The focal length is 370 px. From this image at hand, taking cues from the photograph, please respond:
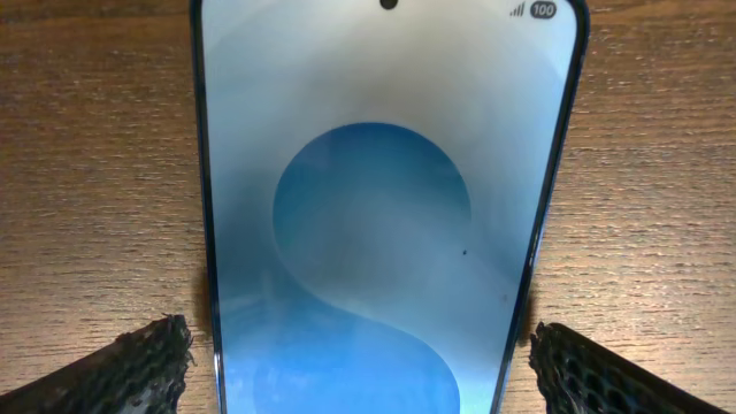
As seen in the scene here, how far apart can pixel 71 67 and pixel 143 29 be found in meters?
0.019

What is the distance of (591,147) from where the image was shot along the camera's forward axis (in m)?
0.087

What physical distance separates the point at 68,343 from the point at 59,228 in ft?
0.118

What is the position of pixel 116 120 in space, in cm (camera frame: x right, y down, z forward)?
(-5.9, -2.1, 8.7)

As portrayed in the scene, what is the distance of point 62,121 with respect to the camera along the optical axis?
0.287 ft

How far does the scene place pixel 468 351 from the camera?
4.05 inches

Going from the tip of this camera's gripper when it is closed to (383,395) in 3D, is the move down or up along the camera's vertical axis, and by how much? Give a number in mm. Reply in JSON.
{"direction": "down", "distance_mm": 18}

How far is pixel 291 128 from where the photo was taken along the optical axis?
0.084 m

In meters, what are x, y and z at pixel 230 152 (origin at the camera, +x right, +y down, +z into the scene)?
(-0.032, -0.013, 0.087)

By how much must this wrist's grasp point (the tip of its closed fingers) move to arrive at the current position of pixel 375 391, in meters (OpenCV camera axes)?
(0.003, 0.017, 0.007)

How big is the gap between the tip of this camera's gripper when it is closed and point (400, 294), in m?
0.015

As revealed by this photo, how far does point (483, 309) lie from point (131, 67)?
103 millimetres

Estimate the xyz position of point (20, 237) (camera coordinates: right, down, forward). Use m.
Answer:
(-0.091, 0.008, 0.097)

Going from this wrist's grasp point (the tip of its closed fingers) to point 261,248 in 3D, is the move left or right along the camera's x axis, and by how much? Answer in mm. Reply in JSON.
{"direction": "left", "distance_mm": 26}

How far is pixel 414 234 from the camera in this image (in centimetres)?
9.1

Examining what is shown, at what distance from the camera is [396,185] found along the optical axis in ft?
0.286

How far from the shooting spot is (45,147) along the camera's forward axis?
0.294 feet

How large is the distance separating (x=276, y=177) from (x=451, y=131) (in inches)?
1.64

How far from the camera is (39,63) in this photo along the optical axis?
8.3 centimetres

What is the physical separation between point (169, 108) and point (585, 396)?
113 millimetres

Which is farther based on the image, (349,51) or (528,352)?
(528,352)

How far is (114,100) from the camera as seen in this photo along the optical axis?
0.281 ft

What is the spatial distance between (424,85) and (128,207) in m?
0.079

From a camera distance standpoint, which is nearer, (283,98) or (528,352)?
(283,98)

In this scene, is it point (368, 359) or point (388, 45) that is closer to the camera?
point (388, 45)
